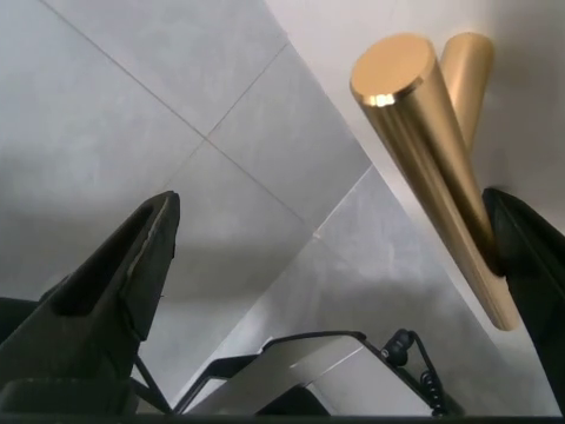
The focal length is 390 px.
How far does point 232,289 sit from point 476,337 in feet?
1.642

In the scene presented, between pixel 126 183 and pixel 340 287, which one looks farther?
pixel 340 287

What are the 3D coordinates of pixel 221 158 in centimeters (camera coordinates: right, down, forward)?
(-10.4, -9.3, 67.8)

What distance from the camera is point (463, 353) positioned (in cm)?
66.6

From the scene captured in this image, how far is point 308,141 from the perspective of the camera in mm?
734

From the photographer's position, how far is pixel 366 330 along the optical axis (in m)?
0.798

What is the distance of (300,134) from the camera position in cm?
71.8

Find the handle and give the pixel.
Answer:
(432,176)

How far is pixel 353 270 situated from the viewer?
0.880 metres

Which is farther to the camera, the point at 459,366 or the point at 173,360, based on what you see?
the point at 173,360

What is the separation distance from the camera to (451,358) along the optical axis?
674mm

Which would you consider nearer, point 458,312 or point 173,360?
point 458,312

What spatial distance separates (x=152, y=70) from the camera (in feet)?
1.807

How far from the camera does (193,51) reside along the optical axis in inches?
22.00

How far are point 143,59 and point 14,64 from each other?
14.9 cm

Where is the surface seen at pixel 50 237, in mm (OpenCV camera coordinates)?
(-360, 39, 615)

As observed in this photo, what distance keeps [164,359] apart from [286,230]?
0.416m

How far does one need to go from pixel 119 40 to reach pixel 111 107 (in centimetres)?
9.2
